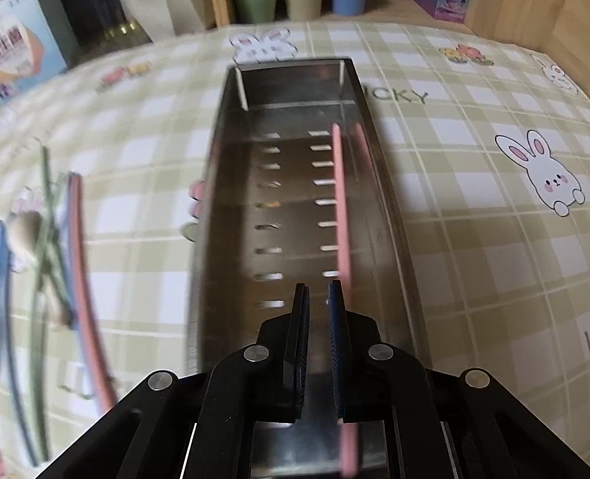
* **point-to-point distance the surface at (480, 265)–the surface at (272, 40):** 0.322 m
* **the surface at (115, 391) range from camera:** 0.138 m
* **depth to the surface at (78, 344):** 0.151 m
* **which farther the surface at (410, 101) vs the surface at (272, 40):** The surface at (272, 40)
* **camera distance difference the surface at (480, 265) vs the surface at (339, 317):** 0.069 m
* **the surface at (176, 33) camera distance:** 0.357 m
